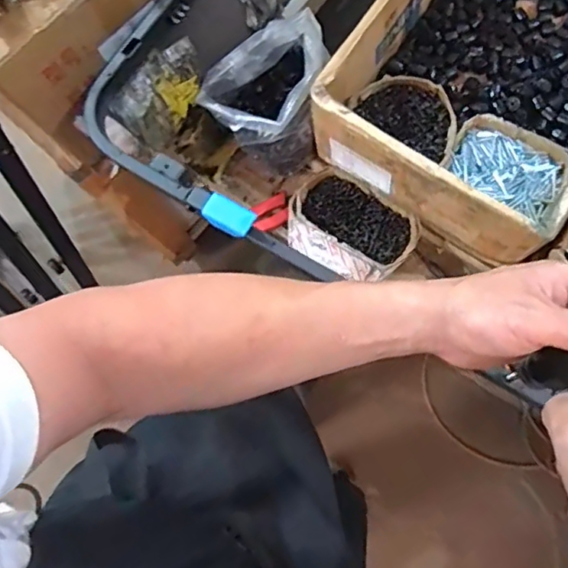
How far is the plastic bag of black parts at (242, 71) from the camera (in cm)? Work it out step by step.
Opposite edges: (218, 122), (320, 25)
Physical span ≈ 20.3 cm
Span in the image = sqrt((320 - 218)^2 + (122 - 25)^2) = 141 px
Focal length ≈ 570 px
Distance = focal length * physical span / span in the image = 570 * 20.3 / 141 = 82.1 cm
